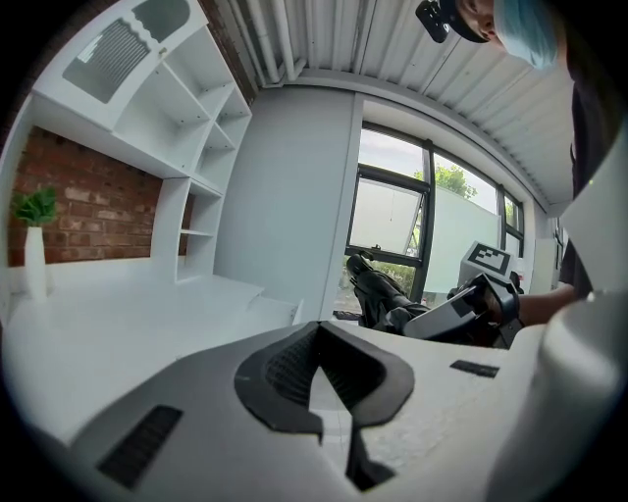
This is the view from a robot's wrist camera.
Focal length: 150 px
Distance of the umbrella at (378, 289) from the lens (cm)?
20.8 cm.
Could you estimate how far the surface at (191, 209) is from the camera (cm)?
83.4 cm.
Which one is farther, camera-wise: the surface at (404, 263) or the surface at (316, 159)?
The surface at (404, 263).
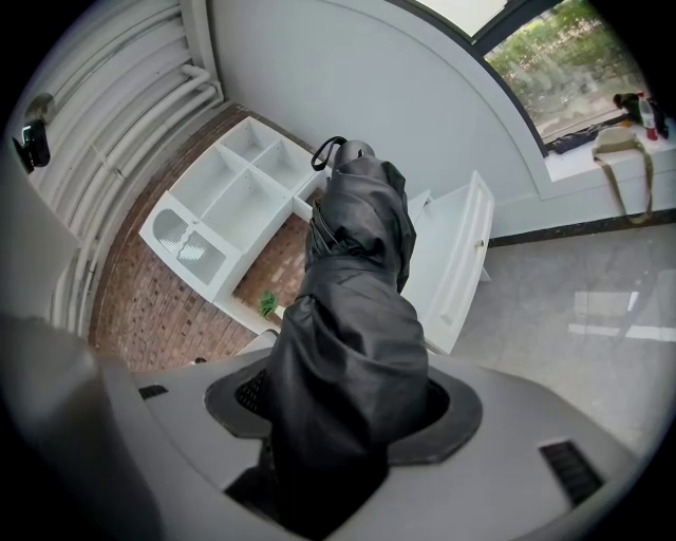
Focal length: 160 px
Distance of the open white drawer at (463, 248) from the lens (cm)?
35.2 cm.
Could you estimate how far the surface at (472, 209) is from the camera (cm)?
37.9 cm.
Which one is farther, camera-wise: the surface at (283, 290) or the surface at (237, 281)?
The surface at (283, 290).
